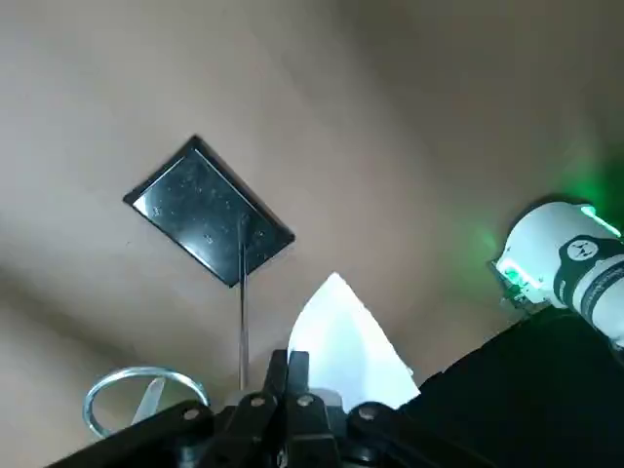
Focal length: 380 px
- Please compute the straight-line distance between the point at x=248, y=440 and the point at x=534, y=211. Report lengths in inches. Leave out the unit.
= 26.1
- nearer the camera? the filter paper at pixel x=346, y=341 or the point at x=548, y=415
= filter paper at pixel x=346, y=341
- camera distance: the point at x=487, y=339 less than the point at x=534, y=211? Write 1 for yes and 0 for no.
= 0
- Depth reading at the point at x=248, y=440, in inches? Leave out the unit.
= 3.5
